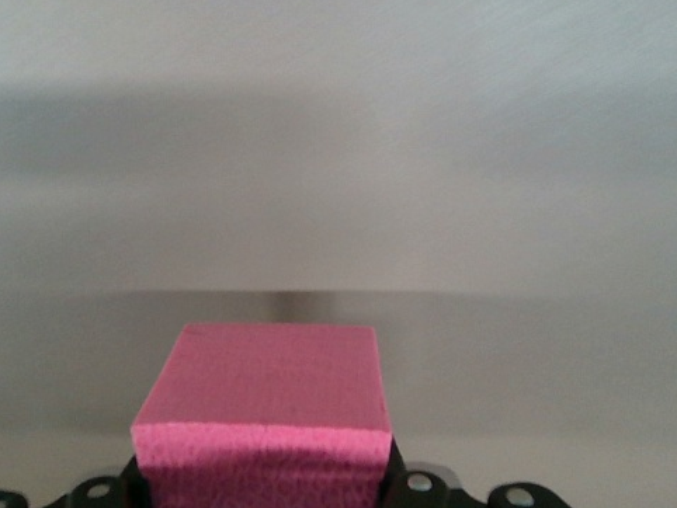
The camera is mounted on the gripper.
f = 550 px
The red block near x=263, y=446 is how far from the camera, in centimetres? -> 12
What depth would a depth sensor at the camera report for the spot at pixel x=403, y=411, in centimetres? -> 23
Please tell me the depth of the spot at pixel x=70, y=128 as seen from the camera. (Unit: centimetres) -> 19
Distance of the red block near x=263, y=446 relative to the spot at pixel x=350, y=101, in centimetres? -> 12
